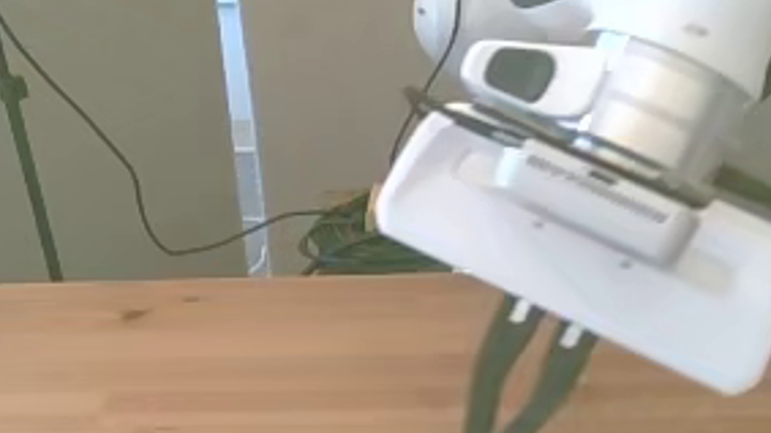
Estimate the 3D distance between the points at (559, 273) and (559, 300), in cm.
1.3
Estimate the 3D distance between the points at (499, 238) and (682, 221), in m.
0.08
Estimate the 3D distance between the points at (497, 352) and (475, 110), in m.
0.12
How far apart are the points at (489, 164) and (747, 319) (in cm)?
14.1
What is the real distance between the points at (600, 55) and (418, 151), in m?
0.10
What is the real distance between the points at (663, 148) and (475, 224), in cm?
9.5
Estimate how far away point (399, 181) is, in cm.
52.5
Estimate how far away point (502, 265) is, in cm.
51.7
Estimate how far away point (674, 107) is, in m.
0.47
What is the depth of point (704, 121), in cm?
47.3
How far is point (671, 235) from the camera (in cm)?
49.9
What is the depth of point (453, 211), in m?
0.52
